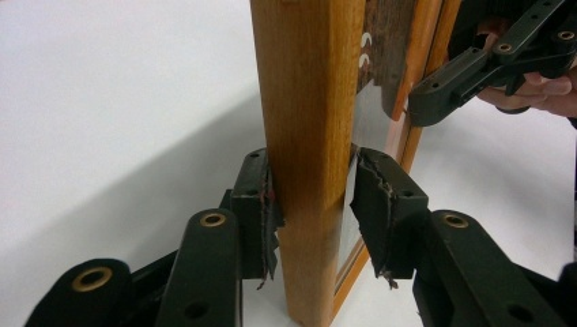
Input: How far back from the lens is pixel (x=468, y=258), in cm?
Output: about 5.7 cm
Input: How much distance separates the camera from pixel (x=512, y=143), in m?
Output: about 0.323 m
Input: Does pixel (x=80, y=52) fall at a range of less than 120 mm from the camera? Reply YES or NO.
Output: NO
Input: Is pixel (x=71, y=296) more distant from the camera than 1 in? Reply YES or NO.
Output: YES
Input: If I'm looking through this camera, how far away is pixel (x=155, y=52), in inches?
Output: about 10.1 in
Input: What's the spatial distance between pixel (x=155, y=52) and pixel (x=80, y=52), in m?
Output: about 0.056 m
